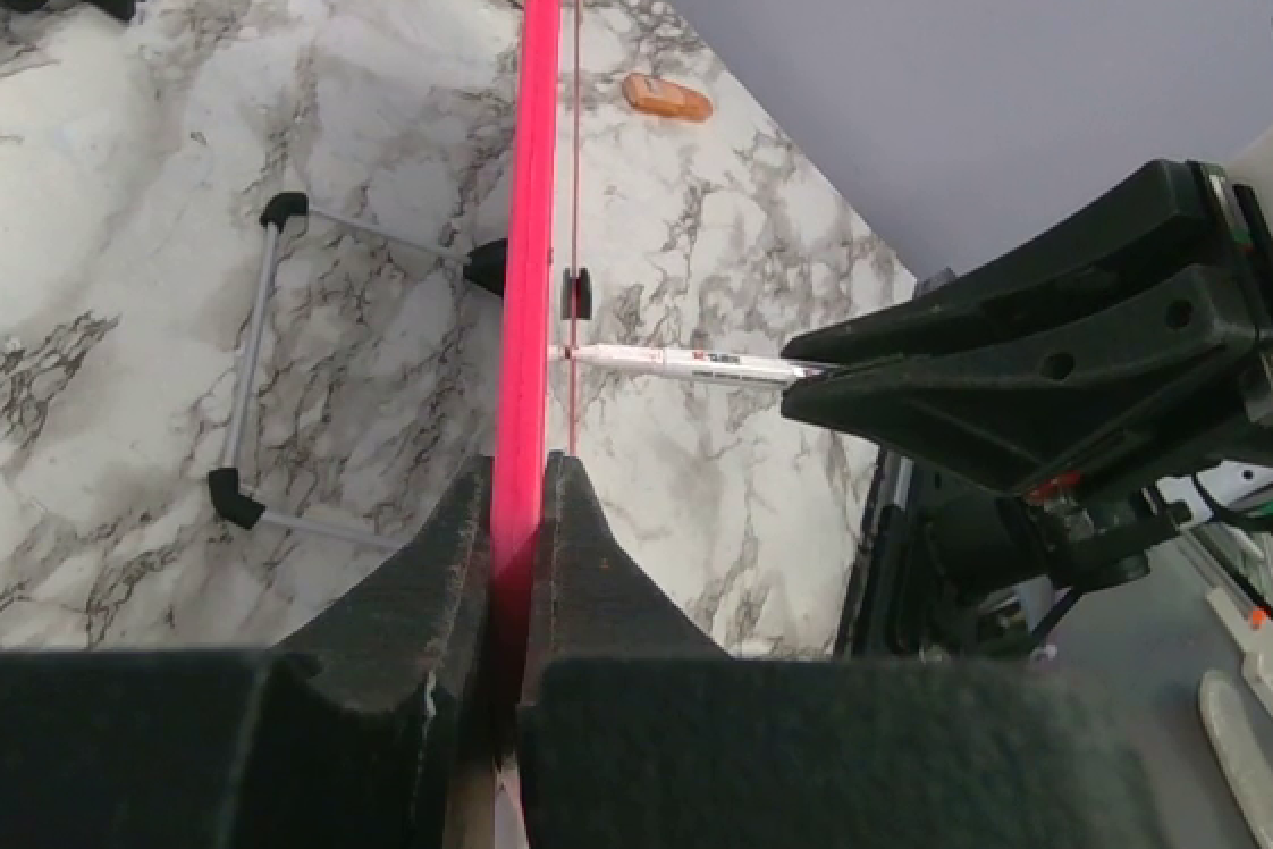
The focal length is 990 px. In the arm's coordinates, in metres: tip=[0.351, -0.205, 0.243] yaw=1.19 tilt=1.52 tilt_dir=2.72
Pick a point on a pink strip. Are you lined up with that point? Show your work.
Pink strip: at (518, 387)
Spot straight below the gripper: (106, 779)
Gap right in the image ≈ -0.019 m, ignoring height (the point only appears right of the landing spot because of the viewpoint)
Gap up in the image ≈ -0.007 m, ignoring height (the point only appears above the landing spot because of the viewpoint)
Image right, in the arm's axes = (cos(yaw), sin(yaw)) = (cos(1.19), sin(1.19)) = (0.372, 0.928)
Image up, in the arm's axes = (-sin(yaw), cos(yaw)) = (-0.928, 0.372)
Move = gap right × image right + gap up × image up = -0.019 × (0.372, 0.928) + (-0.007) × (-0.928, 0.372) = (-0.001, -0.020) m
Target = tip + move = (0.351, -0.205) + (-0.001, -0.020) = (0.350, -0.225) m
Length of the move = √((-0.001)² + (-0.020)²) = 0.02002 m
Lined up (within 0.02 m)? 0.02002 ≥ 0.02, so no
